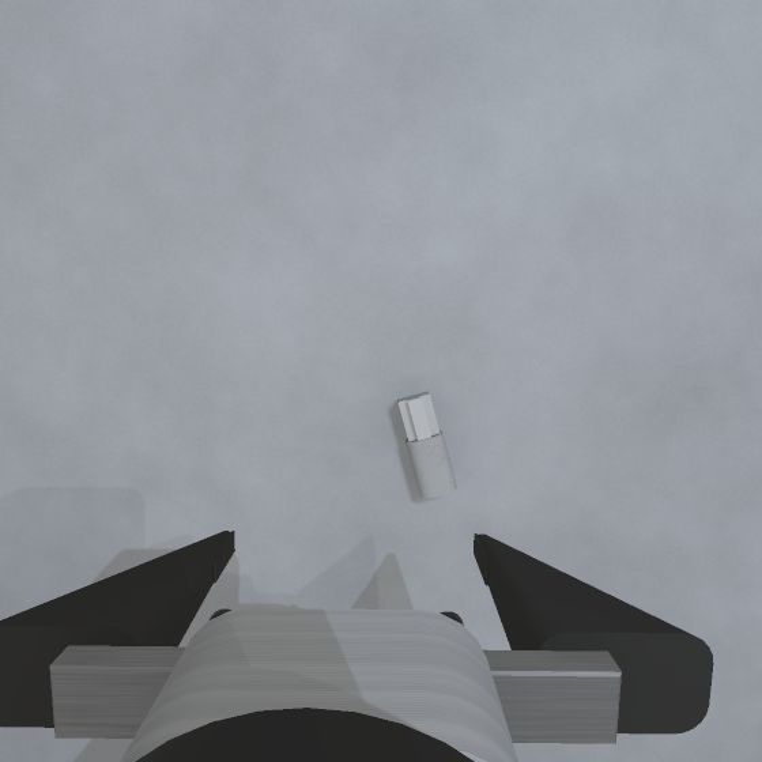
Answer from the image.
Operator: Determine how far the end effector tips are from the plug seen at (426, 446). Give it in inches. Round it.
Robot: Around 2 in
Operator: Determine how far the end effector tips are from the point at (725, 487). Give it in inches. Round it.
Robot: Around 6 in
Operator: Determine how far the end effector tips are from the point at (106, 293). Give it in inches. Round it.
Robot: Around 5 in
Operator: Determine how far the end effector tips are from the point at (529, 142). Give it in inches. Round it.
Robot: Around 6 in
